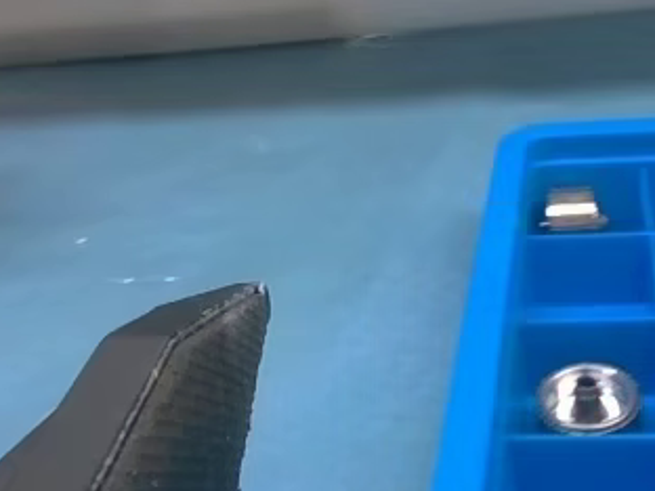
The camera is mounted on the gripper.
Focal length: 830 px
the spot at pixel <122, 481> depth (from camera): 7.0 centimetres
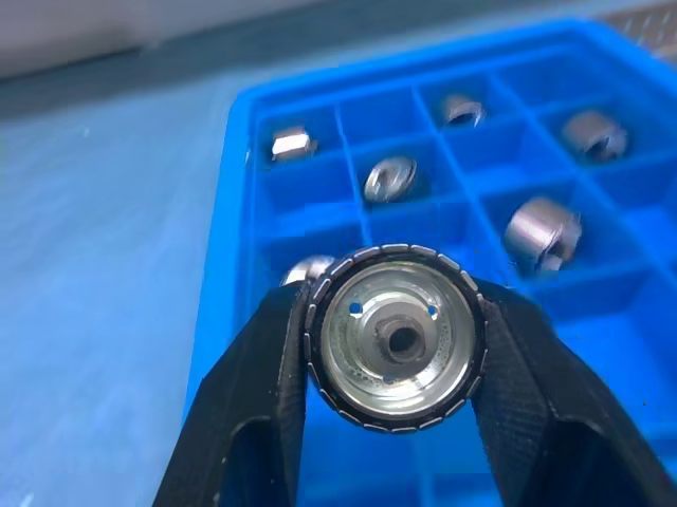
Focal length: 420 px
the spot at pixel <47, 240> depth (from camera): 28.1 centimetres
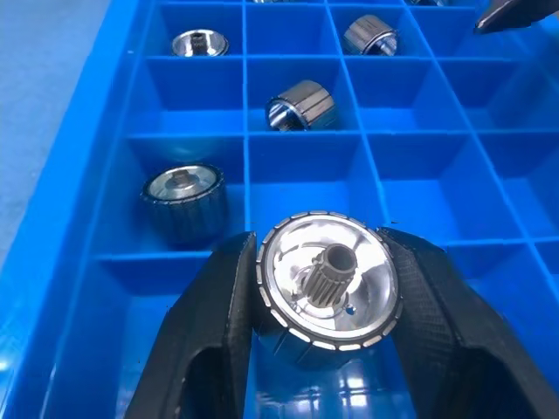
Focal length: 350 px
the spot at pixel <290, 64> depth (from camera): 17.9 centimetres
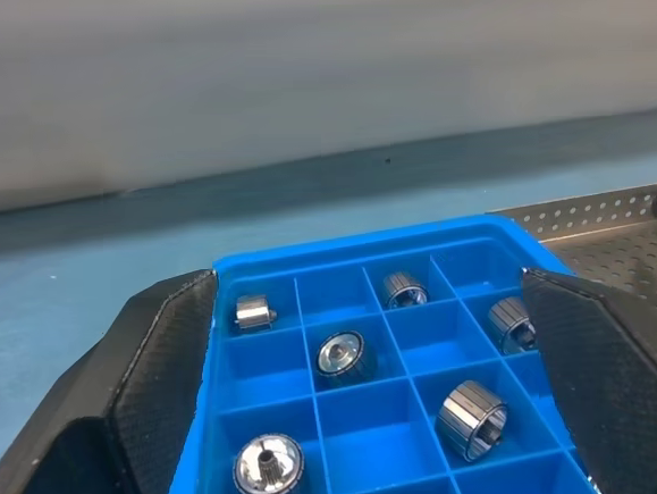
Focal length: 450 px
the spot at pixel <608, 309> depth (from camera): 7.4 centimetres
